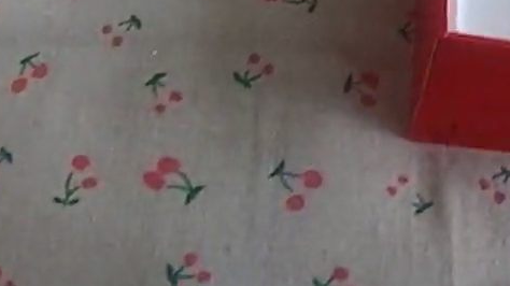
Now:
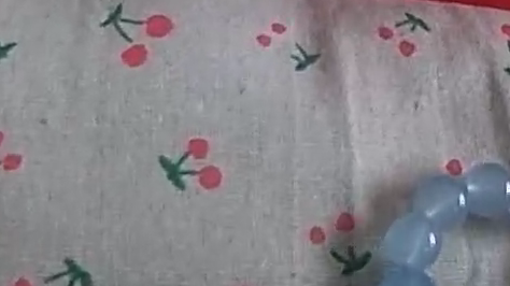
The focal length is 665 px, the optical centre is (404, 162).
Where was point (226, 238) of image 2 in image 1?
out of view
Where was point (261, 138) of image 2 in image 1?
[388, 268]
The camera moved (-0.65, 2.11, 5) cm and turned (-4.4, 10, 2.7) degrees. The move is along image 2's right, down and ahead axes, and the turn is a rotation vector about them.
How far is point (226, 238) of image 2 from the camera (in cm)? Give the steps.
Same point in image 1: out of view, so can't triangulate
Depth by eye ≈ 12.0 cm
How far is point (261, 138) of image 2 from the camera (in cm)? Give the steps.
Same point in image 1: (388, 268)
Lens distortion: small
Corrected for the turn = (388, 268) rotated by (4.4, -10, -2.7) degrees = (275, 221)
Parallax in y = 221 − 138 = 83 px
Pixels from centre = 221 − 162 = 59 px
Depth = (focal length × move down − pixels from centre × move ahead) ÷ parallax = (665 × 2.11 − 59 × 5) ÷ 83 = (1403.15 − 295) ÷ 83 = 1108.15 ÷ 83 = 13.4 cm
